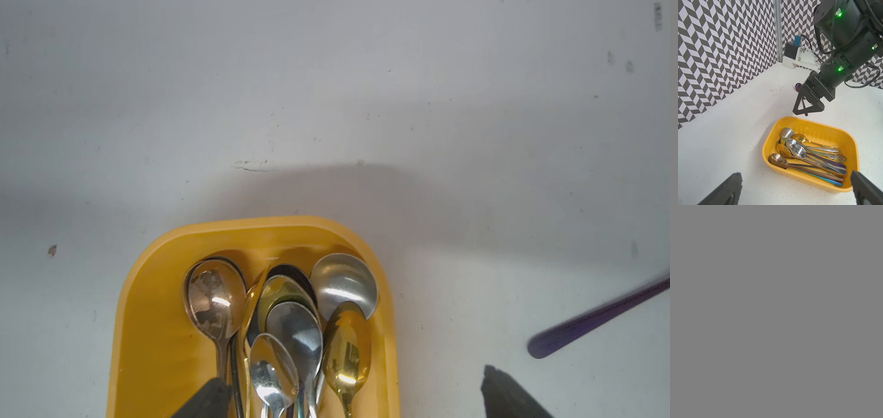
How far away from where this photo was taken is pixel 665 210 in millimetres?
205

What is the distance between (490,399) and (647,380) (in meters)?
0.188

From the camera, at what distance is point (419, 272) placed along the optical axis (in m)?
0.221

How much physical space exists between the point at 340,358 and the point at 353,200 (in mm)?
102

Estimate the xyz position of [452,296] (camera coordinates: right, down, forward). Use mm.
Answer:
(80, 56, 215)

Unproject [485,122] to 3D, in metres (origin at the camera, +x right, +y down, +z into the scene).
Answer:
(0.111, -0.060, 0.233)

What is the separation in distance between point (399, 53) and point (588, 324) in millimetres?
222

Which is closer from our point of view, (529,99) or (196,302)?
(196,302)

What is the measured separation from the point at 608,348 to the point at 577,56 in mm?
190

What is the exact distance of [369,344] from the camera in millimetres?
197

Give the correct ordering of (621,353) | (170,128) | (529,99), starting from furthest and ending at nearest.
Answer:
(170,128) > (529,99) > (621,353)

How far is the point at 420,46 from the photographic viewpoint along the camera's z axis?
0.827 feet

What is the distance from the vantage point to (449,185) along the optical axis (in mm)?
229

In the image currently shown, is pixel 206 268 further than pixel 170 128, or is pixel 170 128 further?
pixel 170 128

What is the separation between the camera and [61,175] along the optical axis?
28.4cm

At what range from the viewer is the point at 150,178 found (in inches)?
10.52

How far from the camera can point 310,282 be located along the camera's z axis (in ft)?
0.661

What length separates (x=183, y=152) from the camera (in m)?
0.267

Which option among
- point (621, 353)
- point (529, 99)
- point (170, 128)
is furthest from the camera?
point (170, 128)

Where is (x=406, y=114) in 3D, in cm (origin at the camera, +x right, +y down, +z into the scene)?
(5.5, -6.9, 24.3)

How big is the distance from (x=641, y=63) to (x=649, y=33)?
0.023 meters

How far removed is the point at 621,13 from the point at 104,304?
1.498 feet

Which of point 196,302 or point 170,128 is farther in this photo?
point 170,128
